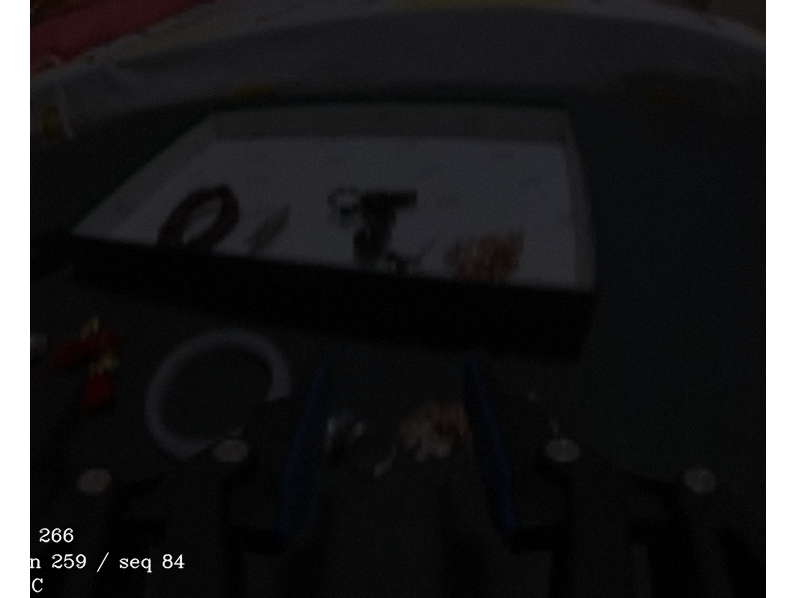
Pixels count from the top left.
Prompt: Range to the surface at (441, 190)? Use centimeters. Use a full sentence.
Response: The distance from the camera to the surface at (441, 190) comes out to 30 cm.

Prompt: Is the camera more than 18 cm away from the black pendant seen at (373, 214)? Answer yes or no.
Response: yes

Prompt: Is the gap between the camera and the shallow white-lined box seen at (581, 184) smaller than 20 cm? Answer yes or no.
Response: no

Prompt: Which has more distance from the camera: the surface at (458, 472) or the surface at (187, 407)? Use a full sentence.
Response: Measured from the camera, the farther of the surface at (187, 407) and the surface at (458, 472) is the surface at (187, 407).

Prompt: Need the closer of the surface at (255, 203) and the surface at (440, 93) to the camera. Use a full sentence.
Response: In the comparison between the surface at (255, 203) and the surface at (440, 93), the closer to the camera is the surface at (255, 203).

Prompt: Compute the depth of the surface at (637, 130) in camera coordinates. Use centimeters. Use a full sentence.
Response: The z-distance from the camera to the surface at (637, 130) is 38 cm.

